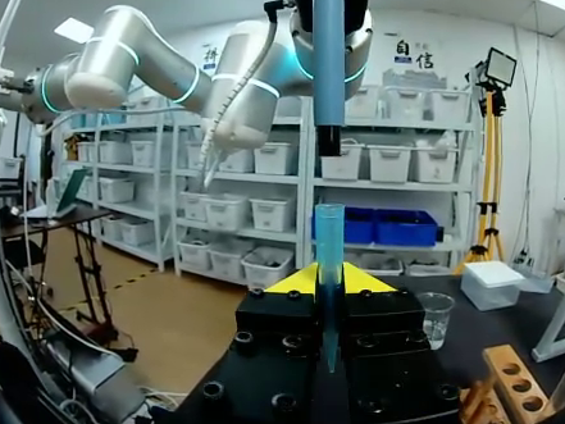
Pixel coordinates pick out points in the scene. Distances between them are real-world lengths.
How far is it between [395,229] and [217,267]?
1.389m

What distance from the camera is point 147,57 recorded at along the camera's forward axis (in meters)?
0.410

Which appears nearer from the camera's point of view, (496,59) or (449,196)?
(496,59)

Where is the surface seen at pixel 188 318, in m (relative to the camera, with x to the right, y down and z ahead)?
(-0.662, 0.742, 1.692)

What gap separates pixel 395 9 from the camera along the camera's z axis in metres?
1.877

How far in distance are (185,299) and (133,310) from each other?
1.427ft

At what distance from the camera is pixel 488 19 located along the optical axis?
1552 mm

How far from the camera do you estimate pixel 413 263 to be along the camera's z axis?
2.013m

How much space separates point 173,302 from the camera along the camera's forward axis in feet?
6.114

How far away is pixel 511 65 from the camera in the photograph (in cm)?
105.7

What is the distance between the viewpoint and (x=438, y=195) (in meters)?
2.032

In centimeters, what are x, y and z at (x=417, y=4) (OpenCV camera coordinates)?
(117.7, -189.5, 170.8)

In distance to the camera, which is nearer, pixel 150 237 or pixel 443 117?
pixel 443 117

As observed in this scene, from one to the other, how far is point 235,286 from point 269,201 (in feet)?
2.658

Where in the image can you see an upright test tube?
(328,245)

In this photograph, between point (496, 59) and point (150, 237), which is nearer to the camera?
point (496, 59)

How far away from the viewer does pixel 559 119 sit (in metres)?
1.474

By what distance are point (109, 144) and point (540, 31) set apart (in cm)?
480.3
